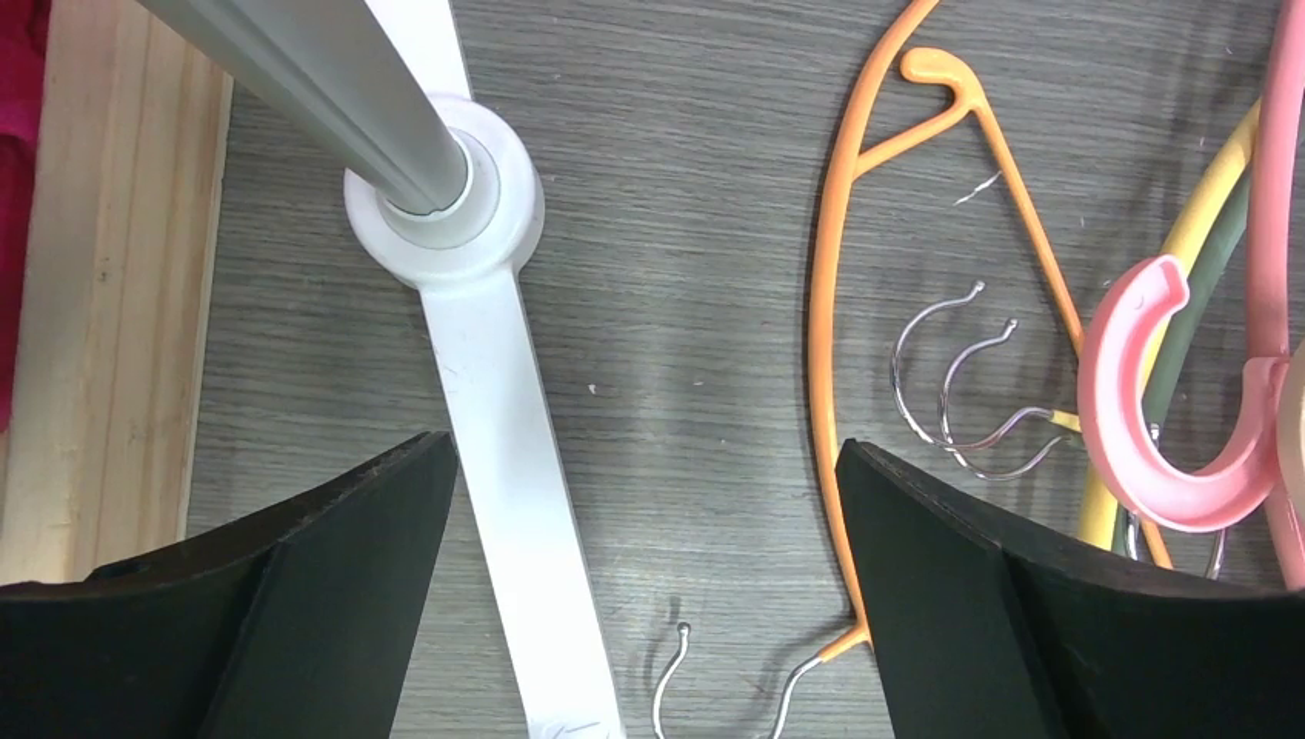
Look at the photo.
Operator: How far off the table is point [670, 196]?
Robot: Its height is 0 cm.
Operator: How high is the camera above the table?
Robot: It's 23 cm up.
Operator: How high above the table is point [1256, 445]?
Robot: Its height is 6 cm.
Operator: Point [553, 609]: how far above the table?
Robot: It's 2 cm up.
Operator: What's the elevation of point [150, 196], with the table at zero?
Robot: Its height is 4 cm.
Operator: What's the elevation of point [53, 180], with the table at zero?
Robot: It's 5 cm up.
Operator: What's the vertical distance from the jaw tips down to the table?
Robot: I'd estimate 8 cm.
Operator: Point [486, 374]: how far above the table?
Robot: It's 2 cm up.
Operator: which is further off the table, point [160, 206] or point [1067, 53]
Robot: It's point [160, 206].
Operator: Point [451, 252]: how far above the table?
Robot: It's 3 cm up.
